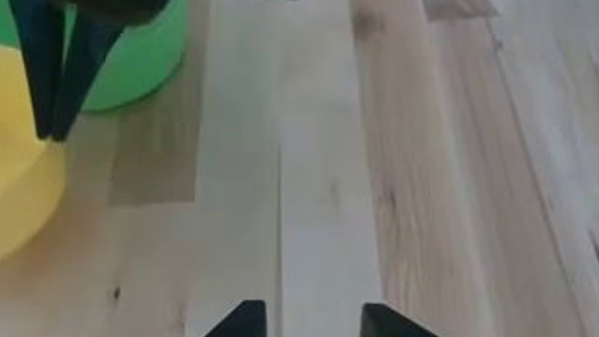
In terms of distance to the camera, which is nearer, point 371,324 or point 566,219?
point 371,324

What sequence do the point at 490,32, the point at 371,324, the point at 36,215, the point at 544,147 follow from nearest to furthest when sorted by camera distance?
the point at 371,324
the point at 36,215
the point at 544,147
the point at 490,32

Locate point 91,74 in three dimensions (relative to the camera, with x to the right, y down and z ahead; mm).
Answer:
(-81, -36, 234)

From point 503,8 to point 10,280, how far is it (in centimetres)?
31.0

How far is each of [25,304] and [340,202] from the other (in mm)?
158

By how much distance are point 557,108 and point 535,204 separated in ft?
0.203

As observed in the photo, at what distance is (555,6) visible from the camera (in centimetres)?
36.4

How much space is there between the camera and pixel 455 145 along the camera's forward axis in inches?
12.12

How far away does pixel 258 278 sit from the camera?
27.0cm

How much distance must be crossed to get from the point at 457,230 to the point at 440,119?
6.7cm

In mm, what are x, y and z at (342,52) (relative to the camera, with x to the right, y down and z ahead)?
(24, -66, 355)

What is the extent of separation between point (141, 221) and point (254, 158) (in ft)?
0.218

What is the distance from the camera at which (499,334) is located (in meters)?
0.246

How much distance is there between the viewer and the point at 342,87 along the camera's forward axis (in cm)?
33.9

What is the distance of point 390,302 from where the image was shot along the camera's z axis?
10.17 inches

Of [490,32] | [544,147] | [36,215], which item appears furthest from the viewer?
[490,32]

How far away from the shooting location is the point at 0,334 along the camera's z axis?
262 millimetres

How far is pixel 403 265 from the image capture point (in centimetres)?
26.9

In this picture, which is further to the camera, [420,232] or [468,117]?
[468,117]

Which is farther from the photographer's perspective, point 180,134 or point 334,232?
point 180,134

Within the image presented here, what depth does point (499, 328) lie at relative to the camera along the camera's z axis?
24.8 cm

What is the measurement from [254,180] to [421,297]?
3.97 inches

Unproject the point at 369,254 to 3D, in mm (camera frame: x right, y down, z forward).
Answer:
(32, 40, 274)
